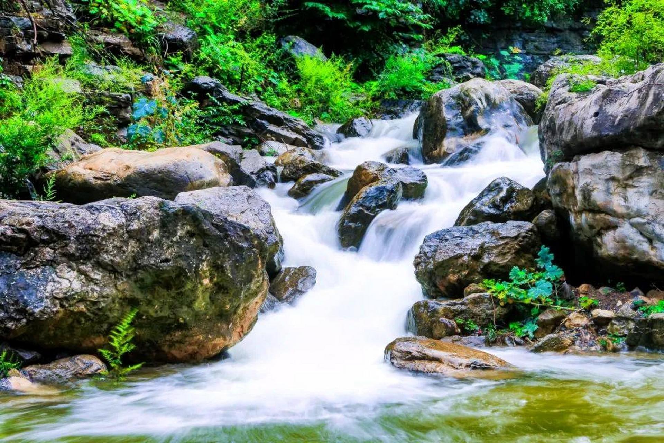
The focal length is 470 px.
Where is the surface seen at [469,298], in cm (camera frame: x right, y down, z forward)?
(150, 85, 511)

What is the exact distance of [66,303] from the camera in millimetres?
3469

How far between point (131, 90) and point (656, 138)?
867cm

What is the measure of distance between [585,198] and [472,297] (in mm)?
1602

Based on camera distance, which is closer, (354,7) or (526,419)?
(526,419)

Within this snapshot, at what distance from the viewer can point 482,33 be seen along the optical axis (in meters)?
19.7

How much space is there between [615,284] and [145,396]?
15.8 feet

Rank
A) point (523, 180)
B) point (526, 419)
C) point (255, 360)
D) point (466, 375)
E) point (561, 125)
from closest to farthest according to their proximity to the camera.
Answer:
point (526, 419) → point (466, 375) → point (255, 360) → point (561, 125) → point (523, 180)

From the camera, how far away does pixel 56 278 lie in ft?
11.5

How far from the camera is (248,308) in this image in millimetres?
4383

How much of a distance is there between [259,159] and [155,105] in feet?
7.66

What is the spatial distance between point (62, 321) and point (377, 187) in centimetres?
541

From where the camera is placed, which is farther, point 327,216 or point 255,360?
point 327,216

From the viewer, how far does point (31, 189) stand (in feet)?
20.6

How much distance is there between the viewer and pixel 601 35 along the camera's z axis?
65.0ft

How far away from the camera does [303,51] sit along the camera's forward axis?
50.4ft

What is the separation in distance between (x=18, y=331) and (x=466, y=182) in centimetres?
745

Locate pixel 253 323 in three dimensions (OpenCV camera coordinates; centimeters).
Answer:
(-77, 100, 461)

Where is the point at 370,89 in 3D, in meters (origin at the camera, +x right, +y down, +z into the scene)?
(1.31, -4.51, 15.97)

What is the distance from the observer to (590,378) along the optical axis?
358 cm

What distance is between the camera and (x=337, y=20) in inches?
648

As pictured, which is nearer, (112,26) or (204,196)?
(204,196)

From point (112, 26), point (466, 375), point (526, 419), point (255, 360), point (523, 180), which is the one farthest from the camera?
point (112, 26)
